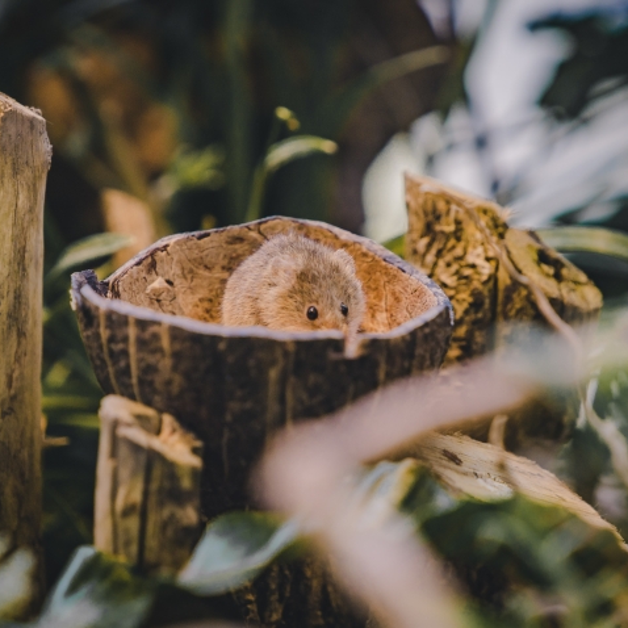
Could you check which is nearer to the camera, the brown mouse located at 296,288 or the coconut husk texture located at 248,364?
the coconut husk texture
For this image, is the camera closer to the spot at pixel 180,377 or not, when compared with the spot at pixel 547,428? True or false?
true
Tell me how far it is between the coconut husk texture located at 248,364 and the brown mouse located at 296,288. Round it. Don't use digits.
ten centimetres
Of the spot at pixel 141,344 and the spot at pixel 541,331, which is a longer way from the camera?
the spot at pixel 541,331
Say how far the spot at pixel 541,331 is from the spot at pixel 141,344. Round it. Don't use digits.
sixteen centimetres
